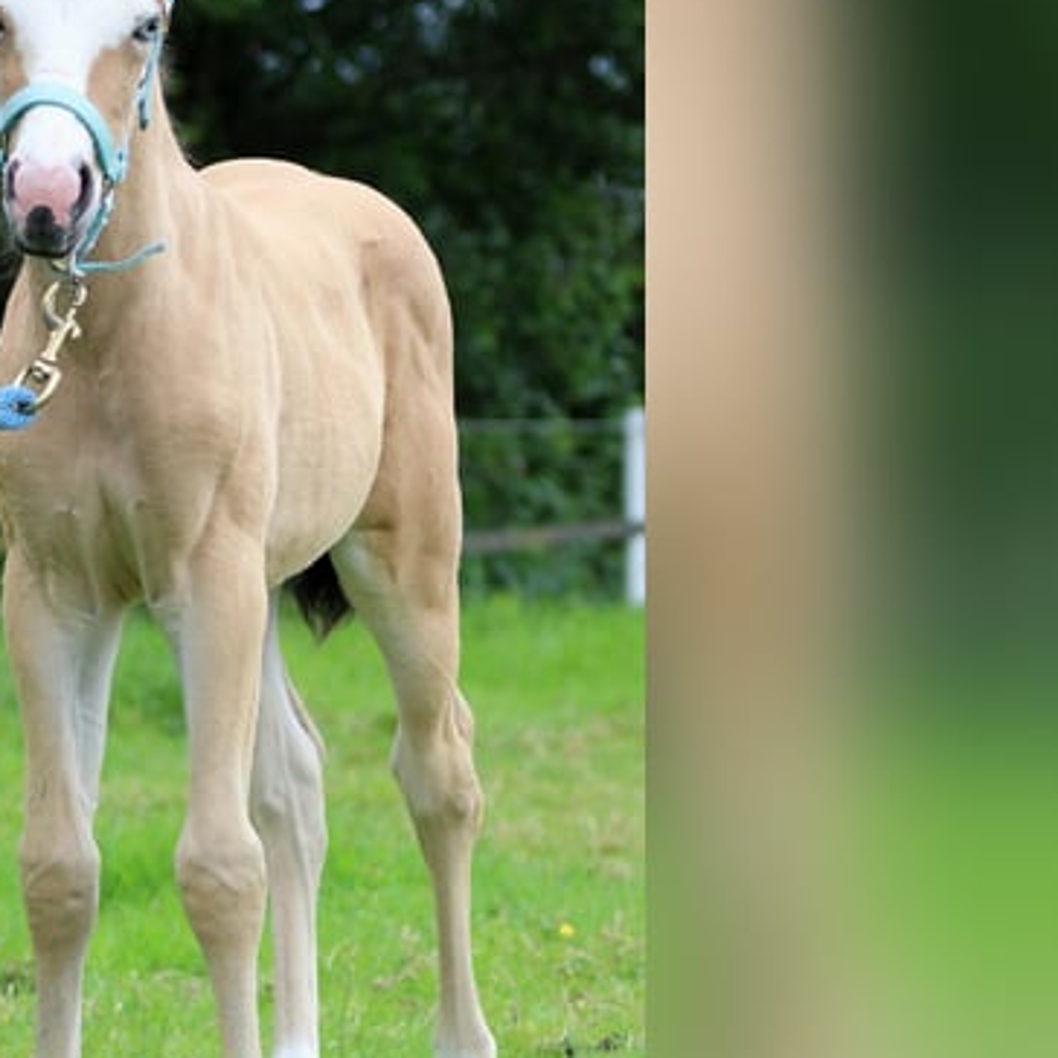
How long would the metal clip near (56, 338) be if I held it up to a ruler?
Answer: 0.11 meters.
